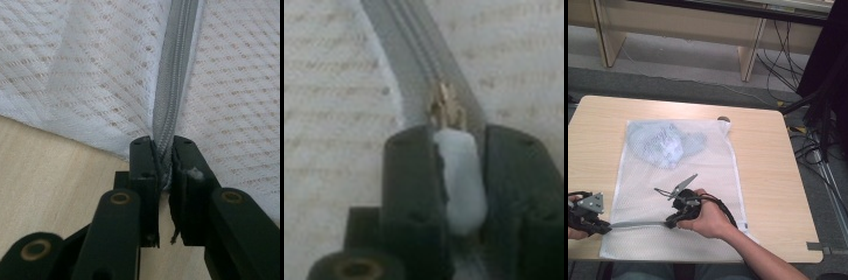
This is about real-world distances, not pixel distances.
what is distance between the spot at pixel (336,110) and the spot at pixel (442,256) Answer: They're about 6.2cm apart.
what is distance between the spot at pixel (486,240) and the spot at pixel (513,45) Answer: They're about 5.3cm apart.
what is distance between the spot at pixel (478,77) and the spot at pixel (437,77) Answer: They're about 0.9cm apart.
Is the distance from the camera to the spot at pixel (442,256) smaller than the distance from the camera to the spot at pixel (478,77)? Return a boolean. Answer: True
